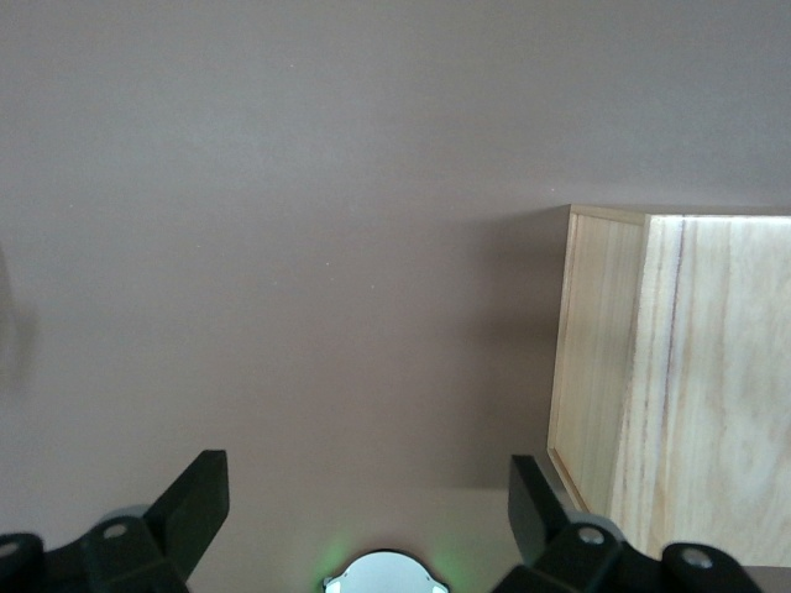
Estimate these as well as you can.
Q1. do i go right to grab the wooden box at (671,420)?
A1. yes

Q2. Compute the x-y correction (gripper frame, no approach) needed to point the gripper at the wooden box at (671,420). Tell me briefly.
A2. You'd move 26.0 cm right and 7.1 cm down.

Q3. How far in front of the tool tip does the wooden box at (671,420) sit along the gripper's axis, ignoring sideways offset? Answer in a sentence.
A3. Along the gripper's pointing direction, the wooden box at (671,420) lies ahead of the fingertips by 26.8 cm.

